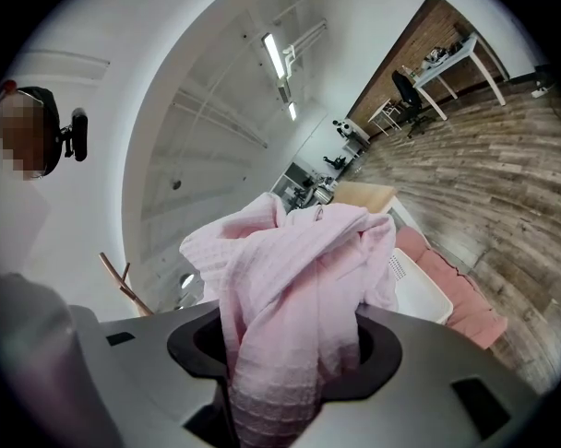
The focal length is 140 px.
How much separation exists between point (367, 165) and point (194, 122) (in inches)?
159.85

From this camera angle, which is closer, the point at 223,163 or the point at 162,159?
the point at 162,159

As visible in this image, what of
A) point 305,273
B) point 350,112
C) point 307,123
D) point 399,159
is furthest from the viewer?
point 307,123

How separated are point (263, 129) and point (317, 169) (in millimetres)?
2515

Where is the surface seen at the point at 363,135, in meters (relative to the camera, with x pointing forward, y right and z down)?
(4.099, 2.966, -3.244)

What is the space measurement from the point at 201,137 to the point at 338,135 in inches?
179.54

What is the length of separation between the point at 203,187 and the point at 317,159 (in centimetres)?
419.0

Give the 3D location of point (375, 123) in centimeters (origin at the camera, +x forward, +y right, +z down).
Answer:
(315.5, 284.5, -303.1)

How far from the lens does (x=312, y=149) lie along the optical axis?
497.7 centimetres

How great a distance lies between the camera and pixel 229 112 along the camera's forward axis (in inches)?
99.03

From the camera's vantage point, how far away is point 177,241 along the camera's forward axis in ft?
12.107

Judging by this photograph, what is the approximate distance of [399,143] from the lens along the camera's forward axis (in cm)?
213.3

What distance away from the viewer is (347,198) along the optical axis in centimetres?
104.5

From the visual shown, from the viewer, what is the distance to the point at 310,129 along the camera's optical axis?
4673 millimetres

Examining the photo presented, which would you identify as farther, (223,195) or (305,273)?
(223,195)

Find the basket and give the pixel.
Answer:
(419, 287)

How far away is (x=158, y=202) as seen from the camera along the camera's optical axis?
2.395 metres

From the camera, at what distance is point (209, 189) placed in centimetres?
388.1
